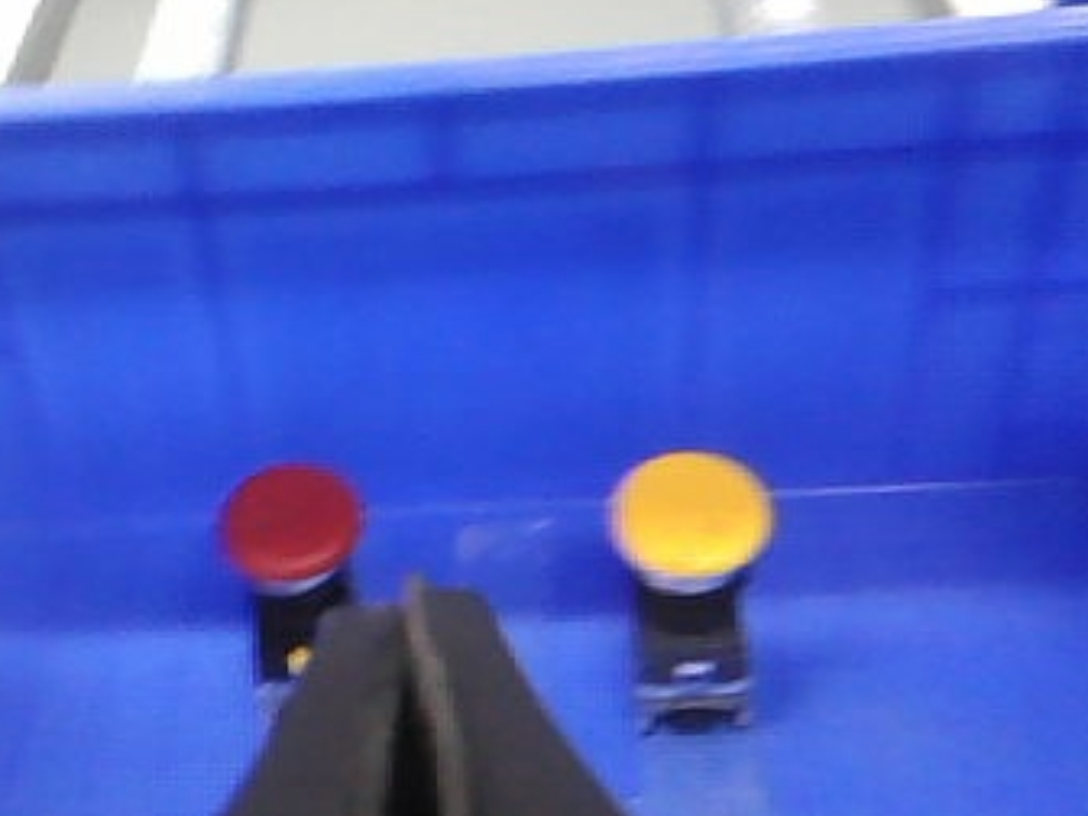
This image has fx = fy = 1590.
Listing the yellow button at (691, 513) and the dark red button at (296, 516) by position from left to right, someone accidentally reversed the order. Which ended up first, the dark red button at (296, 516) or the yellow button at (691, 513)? The yellow button
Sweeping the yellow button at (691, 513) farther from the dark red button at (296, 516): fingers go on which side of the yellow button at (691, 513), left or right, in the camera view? Left
